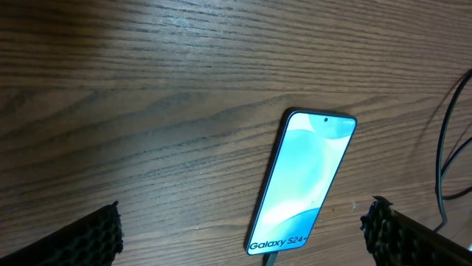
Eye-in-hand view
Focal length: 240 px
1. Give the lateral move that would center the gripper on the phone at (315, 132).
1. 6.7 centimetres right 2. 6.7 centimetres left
1
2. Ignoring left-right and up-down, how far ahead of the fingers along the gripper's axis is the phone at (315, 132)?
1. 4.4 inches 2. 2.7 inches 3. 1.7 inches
1
